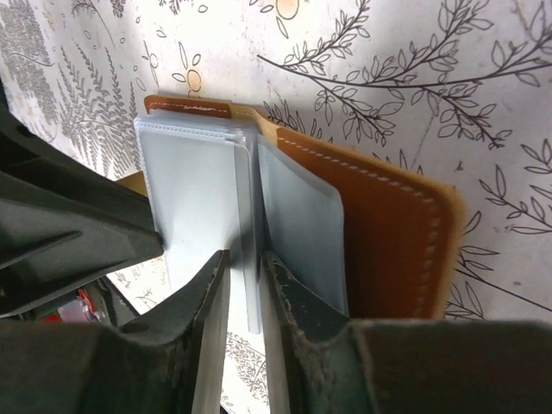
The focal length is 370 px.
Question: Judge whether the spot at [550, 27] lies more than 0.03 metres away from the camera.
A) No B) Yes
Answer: B)

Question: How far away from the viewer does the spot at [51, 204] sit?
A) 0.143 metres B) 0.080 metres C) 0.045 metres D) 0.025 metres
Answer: A)

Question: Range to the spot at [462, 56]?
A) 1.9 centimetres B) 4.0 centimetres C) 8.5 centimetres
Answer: C)

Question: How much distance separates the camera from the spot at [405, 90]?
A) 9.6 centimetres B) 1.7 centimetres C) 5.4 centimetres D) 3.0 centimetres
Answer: A)

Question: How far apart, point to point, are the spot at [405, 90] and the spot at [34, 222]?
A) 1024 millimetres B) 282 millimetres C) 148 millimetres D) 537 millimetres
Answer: C)

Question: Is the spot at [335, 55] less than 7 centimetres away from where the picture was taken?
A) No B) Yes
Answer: A)

